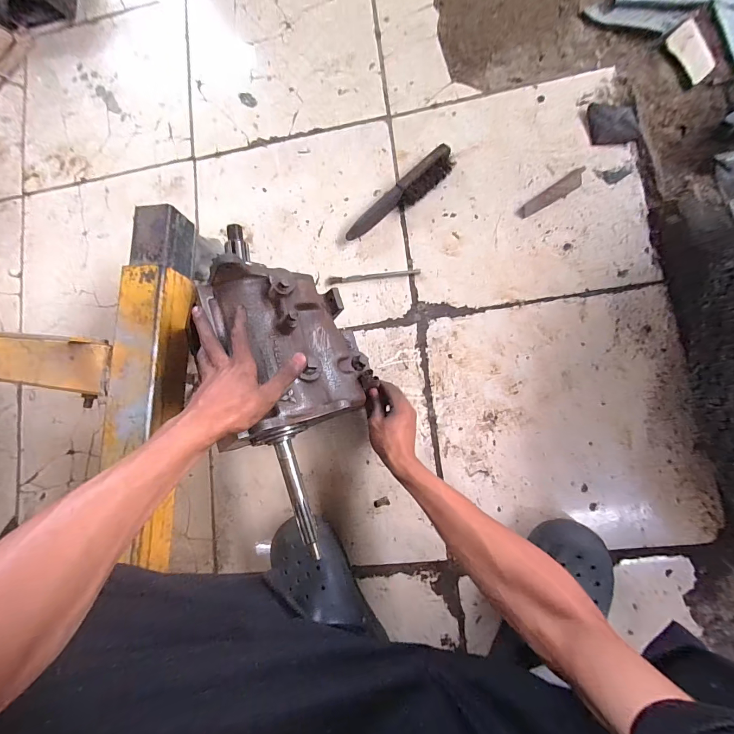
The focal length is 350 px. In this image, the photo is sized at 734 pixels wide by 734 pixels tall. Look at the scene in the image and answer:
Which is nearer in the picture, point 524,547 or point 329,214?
point 524,547

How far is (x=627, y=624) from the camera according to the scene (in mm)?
499

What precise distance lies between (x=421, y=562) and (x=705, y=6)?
104.2 centimetres

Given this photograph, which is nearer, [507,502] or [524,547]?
[524,547]

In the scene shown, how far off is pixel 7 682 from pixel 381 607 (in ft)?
1.550

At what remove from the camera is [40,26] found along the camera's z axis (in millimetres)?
846

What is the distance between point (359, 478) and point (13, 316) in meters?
0.784

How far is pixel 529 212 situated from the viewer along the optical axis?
24.21 inches

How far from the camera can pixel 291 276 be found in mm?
490

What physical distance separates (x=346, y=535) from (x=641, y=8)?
1035 millimetres

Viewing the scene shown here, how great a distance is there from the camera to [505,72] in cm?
67.3

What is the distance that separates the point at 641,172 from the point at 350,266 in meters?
0.508

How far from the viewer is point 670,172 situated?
583 mm

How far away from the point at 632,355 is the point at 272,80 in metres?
0.849

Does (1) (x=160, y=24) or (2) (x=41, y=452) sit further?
(1) (x=160, y=24)

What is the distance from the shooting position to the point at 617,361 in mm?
556

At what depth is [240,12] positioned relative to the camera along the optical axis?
0.786m

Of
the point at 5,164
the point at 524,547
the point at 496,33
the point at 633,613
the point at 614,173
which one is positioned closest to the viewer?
the point at 524,547

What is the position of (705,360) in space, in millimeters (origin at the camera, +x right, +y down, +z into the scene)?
(444, -7, 458)

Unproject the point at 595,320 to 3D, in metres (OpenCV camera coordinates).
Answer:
(0.373, -0.074, 0.573)

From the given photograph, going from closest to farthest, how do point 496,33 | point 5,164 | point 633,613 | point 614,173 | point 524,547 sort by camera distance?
point 524,547, point 633,613, point 614,173, point 496,33, point 5,164

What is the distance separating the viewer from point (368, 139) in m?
0.695

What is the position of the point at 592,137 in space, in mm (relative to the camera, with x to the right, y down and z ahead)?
(388, -392, 621)
